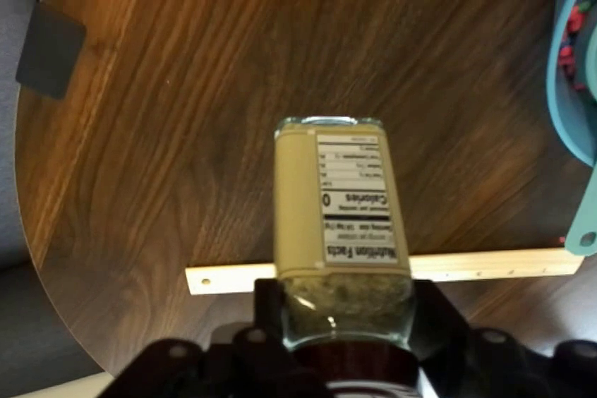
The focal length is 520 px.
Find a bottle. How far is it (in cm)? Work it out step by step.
Location: (342, 260)
Edges: (277, 276), (408, 260)
Apparent size = √((408 - 277)² + (276 - 260)²) = 132 px
True size ≈ 4.0 cm
Distance = focal length × true size / apparent size = 520 × 4.0 / 132 = 15.8 cm
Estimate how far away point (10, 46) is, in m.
0.903
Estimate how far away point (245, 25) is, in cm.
28.0
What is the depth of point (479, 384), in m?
0.104
